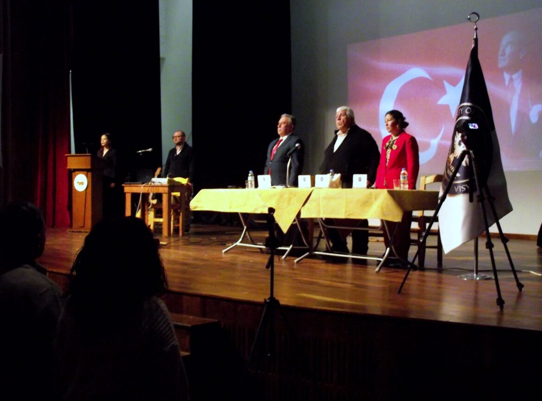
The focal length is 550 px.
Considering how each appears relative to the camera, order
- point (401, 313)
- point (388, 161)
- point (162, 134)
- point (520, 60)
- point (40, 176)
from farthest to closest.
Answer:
1. point (162, 134)
2. point (40, 176)
3. point (520, 60)
4. point (388, 161)
5. point (401, 313)

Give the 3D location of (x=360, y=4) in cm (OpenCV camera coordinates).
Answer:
(135, -296, 834)

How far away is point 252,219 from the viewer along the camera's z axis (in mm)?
5543

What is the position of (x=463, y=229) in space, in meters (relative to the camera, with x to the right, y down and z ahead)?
(1.25, 0.19, 3.58)

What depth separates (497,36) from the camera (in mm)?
6988

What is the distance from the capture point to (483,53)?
23.3 ft

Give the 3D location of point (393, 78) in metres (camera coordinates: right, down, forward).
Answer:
(1.75, -1.74, 7.91)

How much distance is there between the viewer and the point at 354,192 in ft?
13.0

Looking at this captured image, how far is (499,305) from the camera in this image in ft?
9.01

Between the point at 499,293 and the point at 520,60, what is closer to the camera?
the point at 499,293

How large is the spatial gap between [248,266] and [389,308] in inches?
69.7

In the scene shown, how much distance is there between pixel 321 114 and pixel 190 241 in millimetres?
3642

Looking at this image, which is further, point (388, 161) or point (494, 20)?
point (494, 20)

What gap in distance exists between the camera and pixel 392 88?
26.0 ft

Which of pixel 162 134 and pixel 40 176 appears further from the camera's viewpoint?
pixel 162 134

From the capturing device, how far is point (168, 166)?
786 centimetres

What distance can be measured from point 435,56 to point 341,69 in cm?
157

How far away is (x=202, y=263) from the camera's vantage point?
4.39 meters

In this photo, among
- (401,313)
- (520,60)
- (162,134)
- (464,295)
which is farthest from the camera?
(162,134)

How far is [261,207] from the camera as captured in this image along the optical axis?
450 cm

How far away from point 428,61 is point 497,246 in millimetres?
2744

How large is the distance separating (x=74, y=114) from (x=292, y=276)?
581cm

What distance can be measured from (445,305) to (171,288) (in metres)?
1.51
